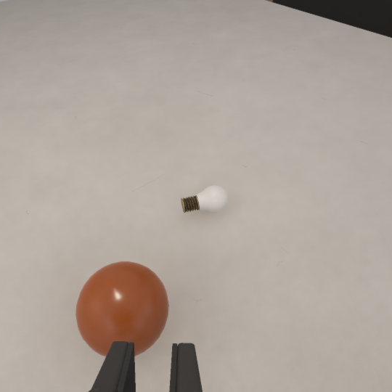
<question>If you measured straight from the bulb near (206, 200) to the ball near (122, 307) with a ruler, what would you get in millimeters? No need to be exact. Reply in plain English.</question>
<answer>That's roughly 125 mm.</answer>
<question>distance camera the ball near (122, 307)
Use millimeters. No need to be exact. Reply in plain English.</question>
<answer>It's 160 mm away.</answer>
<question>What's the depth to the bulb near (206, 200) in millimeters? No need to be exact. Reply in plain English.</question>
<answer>The bulb near (206, 200) sits about 261 mm away.</answer>
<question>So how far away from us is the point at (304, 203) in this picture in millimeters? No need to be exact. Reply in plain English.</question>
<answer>Depth: 279 mm.</answer>
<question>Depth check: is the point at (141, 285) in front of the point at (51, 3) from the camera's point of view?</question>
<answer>yes</answer>
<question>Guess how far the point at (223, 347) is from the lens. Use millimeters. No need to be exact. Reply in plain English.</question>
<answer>Somewhere near 195 mm.</answer>
